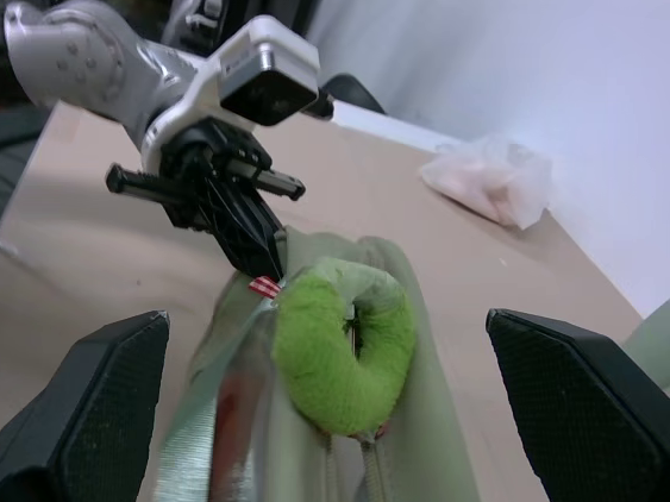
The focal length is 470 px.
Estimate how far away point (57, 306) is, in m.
0.320
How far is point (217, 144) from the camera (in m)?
0.251
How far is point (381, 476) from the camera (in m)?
0.146
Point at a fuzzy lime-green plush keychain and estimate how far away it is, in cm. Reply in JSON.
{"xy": [345, 393], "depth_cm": 14.3}
